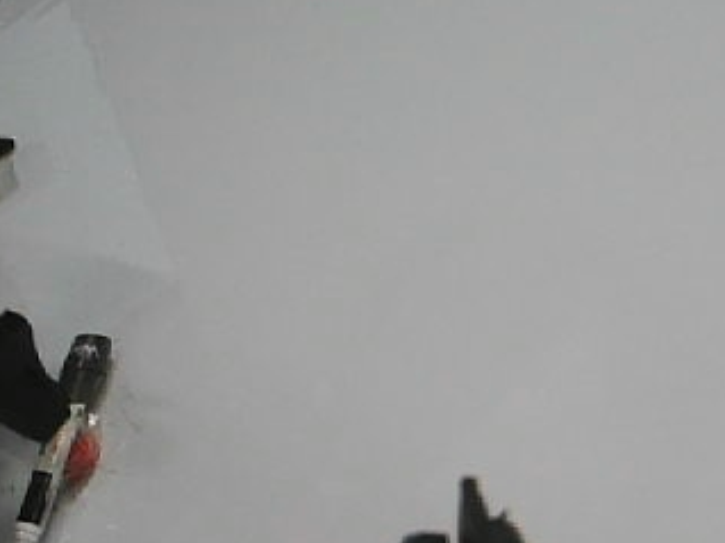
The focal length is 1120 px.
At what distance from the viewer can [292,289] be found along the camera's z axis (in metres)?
0.61

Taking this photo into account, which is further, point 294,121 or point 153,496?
point 294,121

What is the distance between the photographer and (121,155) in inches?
29.30

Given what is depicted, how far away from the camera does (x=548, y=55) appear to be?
22.92 inches

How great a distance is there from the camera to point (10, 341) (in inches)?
21.82

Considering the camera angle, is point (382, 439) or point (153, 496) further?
point (153, 496)

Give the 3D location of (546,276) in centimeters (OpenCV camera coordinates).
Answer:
(8.7, 0.2, 52.4)

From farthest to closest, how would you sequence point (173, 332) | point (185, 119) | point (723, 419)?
point (185, 119)
point (173, 332)
point (723, 419)

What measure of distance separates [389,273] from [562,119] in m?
0.12

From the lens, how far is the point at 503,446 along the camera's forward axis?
496 mm

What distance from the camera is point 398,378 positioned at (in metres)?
0.55

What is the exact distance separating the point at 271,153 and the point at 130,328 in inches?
5.22

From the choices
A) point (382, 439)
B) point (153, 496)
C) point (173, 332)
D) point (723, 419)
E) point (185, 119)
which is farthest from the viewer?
point (185, 119)

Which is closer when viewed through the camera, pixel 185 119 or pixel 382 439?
pixel 382 439

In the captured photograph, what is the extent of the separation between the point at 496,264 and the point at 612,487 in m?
0.13

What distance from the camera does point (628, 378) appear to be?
47.6 cm

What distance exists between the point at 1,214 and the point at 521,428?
0.45 metres

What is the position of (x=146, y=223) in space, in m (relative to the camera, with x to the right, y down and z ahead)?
(-0.132, -0.029, 0.704)

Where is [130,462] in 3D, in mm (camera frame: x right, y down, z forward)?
(-126, 104, 621)

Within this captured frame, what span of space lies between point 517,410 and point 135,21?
44.1 cm

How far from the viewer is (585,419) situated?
18.89 inches

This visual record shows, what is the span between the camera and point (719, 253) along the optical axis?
0.48 metres
